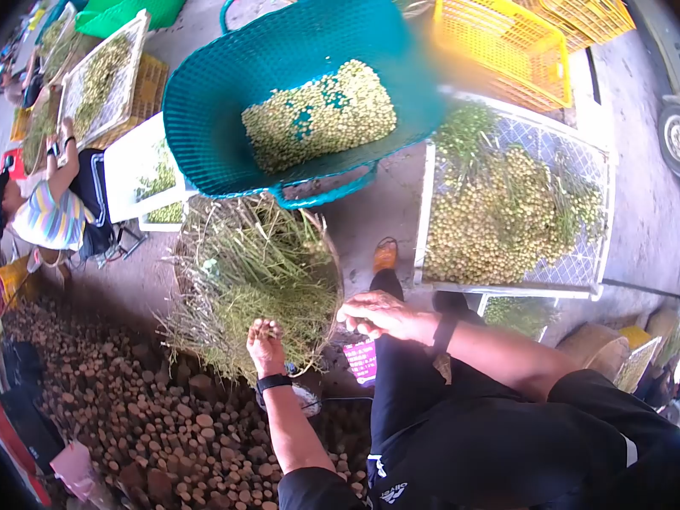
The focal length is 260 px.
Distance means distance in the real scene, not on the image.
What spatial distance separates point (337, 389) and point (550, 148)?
1322 millimetres

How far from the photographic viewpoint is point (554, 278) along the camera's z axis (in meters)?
0.689

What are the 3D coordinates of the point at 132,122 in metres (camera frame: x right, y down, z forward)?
(-0.963, -0.609, 0.805)

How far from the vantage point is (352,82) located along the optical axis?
34.09 inches

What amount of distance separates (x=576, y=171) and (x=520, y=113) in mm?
291

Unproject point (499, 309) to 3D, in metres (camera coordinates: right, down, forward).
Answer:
(0.675, 0.235, 0.946)

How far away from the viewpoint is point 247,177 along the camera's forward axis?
0.859m

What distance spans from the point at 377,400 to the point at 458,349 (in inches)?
10.54

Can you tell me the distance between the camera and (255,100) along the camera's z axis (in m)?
0.872

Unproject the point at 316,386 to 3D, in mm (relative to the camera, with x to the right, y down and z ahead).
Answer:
(-97, 539, 975)

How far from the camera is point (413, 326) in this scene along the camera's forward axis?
359 mm

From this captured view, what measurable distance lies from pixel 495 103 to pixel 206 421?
1.652 meters

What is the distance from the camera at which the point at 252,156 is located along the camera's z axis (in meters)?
0.956

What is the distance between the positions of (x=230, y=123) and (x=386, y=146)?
595mm

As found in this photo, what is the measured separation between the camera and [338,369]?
1192mm

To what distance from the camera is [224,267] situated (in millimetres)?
657

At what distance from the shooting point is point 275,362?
477mm
